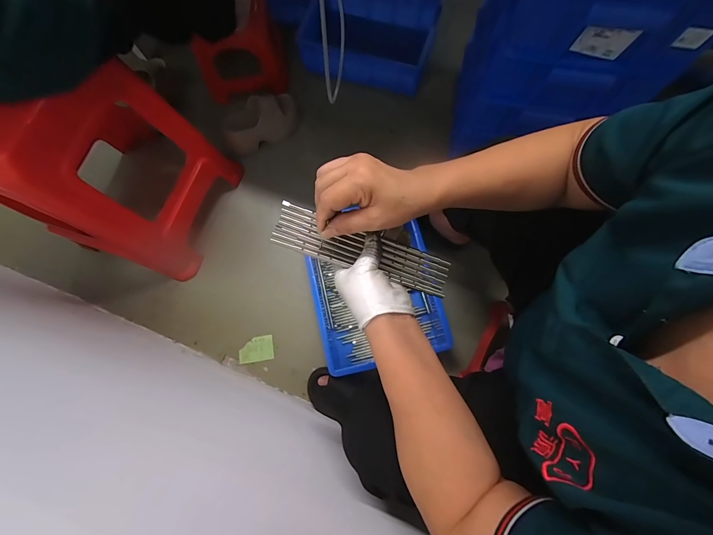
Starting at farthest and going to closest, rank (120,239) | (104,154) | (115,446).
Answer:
(104,154)
(120,239)
(115,446)

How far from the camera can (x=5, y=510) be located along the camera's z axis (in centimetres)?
22.1

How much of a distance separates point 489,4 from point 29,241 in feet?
4.55

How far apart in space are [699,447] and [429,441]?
7.72 inches

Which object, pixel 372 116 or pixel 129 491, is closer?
pixel 129 491

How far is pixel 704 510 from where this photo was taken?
129mm

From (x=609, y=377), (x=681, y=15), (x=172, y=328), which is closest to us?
(x=609, y=377)

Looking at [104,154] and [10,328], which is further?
[104,154]

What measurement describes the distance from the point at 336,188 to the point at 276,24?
1.01 metres

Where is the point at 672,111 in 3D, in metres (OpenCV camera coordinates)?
(0.246, -0.121, 0.235)

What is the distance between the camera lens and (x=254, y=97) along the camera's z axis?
2.945 feet

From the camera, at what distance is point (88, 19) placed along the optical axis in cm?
45.4

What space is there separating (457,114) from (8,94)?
0.96 meters

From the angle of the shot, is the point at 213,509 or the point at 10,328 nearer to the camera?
the point at 213,509

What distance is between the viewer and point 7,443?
0.29 meters

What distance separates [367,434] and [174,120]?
77.5 centimetres

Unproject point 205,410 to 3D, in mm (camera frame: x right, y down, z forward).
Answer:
(-253, 240, 509)

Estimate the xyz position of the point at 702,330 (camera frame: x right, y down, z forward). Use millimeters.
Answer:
(197, 36, 172)

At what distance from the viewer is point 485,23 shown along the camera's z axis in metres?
0.77

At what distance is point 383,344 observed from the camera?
0.30 meters

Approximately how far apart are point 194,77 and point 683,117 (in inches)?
49.74

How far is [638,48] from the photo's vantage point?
0.47 m

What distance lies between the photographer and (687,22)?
1.433 feet
